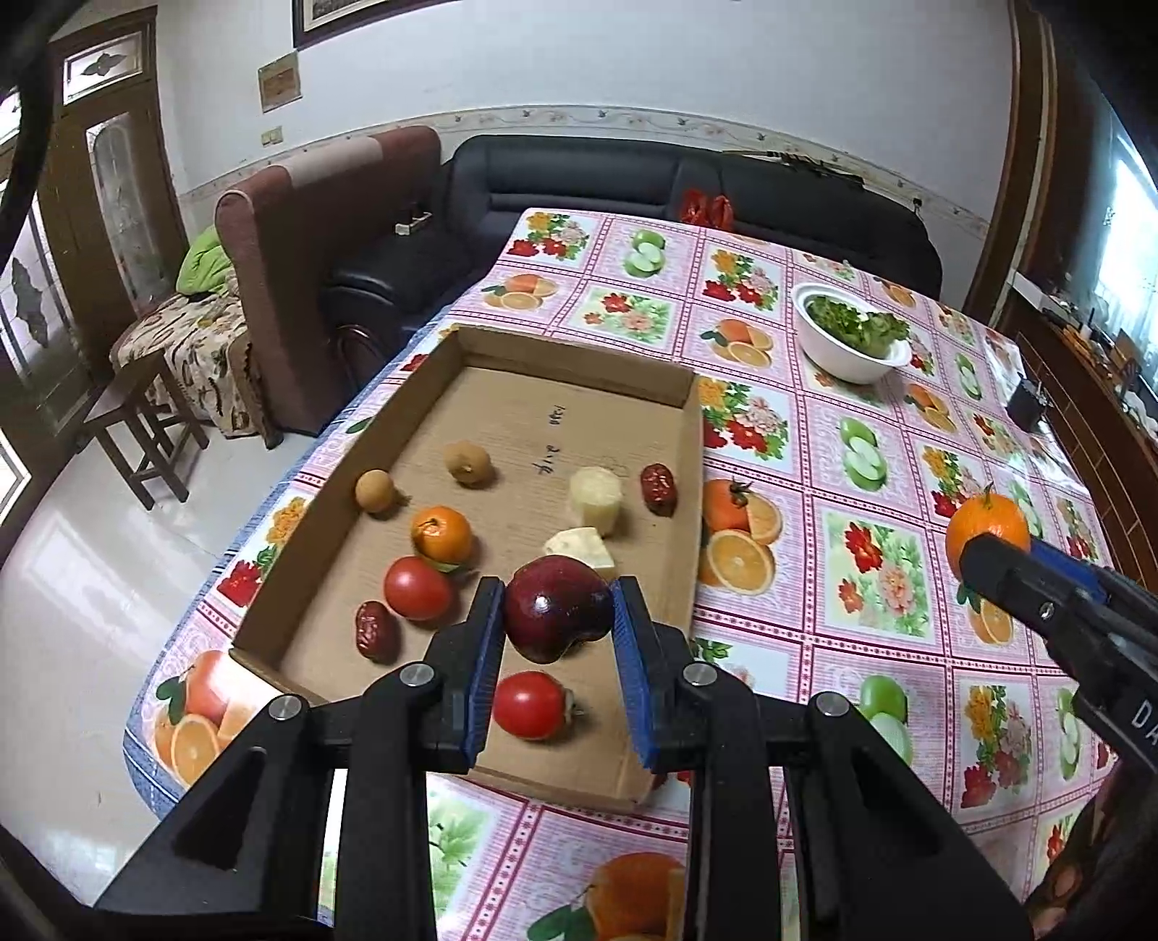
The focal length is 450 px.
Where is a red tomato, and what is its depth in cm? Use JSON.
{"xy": [532, 704], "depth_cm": 17.2}
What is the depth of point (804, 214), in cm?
113.0
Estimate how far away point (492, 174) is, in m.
1.314
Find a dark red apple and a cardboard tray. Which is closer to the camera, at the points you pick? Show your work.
Dark red apple: at (558, 609), depth: about 10.7 cm
Cardboard tray: at (571, 358), depth: about 35.0 cm
Comparison: 10.7 < 35.0
Answer: dark red apple
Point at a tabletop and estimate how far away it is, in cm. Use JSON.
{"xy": [869, 464], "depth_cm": 31.5}
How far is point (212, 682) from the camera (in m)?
0.180
